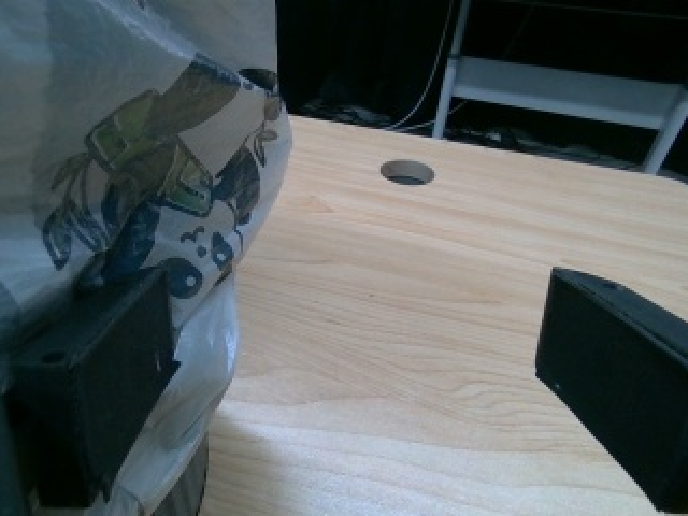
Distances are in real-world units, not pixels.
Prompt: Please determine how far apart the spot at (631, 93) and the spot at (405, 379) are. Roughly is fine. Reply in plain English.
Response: distance from the spot at (631, 93) to the spot at (405, 379) is roughly 67 inches

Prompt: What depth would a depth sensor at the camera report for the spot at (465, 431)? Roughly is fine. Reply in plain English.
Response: From where the picture was taken, the spot at (465, 431) is about 9 inches away.

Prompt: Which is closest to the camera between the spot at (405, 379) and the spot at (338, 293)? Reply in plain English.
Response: Depth-wise, of the spot at (405, 379) and the spot at (338, 293), the nearer is the spot at (405, 379).

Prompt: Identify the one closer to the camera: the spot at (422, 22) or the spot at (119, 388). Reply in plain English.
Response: In the comparison between the spot at (422, 22) and the spot at (119, 388), the closer to the camera is the spot at (119, 388).

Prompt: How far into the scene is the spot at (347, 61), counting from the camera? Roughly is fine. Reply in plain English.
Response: In this image, the depth of the spot at (347, 61) is roughly 82 inches.

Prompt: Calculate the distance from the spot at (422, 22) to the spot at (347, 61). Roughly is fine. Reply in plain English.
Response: Taking depth into account, the spot at (422, 22) and the spot at (347, 61) are 15 inches apart.

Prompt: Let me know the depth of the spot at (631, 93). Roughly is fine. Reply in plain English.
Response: From the lens, the spot at (631, 93) is about 62 inches away.

